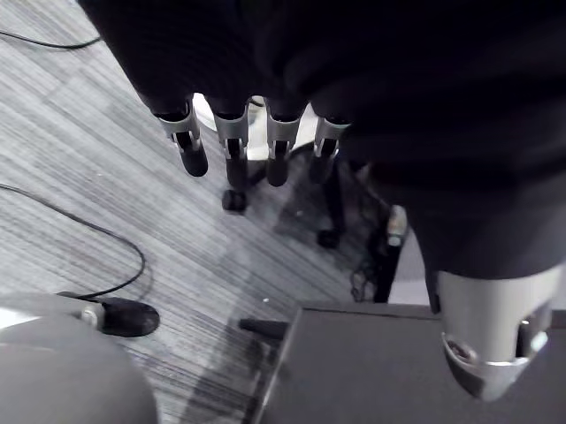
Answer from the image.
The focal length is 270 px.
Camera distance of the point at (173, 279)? about 23.1 inches
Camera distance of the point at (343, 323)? about 14.3 inches
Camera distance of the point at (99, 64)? about 23.3 inches
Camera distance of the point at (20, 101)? about 20.2 inches
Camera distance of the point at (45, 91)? about 21.1 inches
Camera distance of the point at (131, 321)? about 19.8 inches
